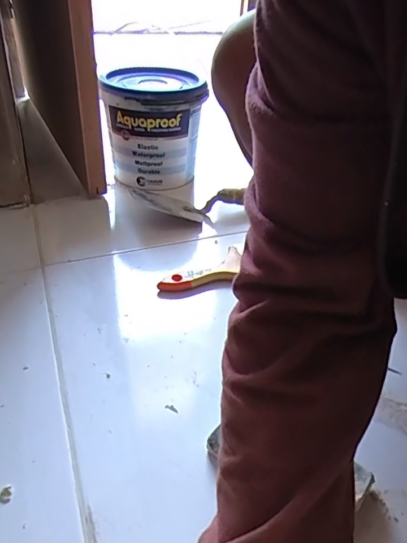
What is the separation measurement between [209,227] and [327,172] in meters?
0.526

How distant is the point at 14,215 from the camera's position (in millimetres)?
741

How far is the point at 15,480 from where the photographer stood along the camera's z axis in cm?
37.3

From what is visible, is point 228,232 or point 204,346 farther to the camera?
point 228,232

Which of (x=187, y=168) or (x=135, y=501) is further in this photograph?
(x=187, y=168)

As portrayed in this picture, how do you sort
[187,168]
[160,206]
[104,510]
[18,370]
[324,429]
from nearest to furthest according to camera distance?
[324,429]
[104,510]
[18,370]
[160,206]
[187,168]

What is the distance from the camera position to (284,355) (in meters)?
0.240

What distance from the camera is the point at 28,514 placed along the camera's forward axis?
1.158ft

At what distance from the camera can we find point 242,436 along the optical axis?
0.243 metres

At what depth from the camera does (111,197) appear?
0.807 metres

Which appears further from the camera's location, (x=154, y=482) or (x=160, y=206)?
(x=160, y=206)

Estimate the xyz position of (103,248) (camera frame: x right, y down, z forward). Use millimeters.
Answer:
(-157, -36, 663)

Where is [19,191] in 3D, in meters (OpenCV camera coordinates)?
(-0.325, -0.141, 0.745)

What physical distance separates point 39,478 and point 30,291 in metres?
0.262

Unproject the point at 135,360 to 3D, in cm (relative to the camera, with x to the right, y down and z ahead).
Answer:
(-7.9, 10.3, 49.2)

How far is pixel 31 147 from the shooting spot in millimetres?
910

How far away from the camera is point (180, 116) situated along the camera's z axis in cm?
73.6

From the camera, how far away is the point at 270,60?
0.205 metres

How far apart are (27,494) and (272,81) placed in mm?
376

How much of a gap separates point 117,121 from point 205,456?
58.1cm

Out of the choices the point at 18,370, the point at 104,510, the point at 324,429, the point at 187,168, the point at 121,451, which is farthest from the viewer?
the point at 187,168

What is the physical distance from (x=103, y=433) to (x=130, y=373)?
0.248ft

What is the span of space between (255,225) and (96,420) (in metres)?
0.288
